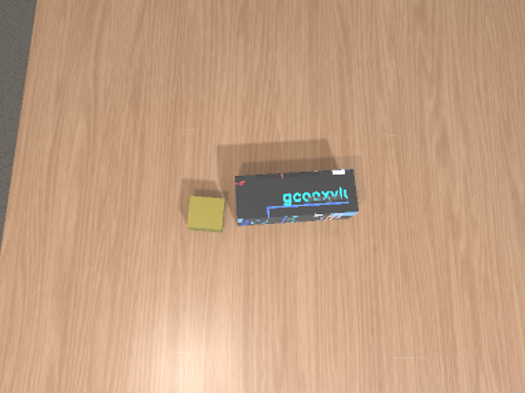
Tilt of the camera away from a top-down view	11 deg
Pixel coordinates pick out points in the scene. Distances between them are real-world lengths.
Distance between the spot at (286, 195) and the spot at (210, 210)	4 inches
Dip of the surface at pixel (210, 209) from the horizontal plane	0 deg
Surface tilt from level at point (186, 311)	0 deg
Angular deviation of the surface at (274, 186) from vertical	90 deg
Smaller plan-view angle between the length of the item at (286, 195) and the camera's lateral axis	4 deg
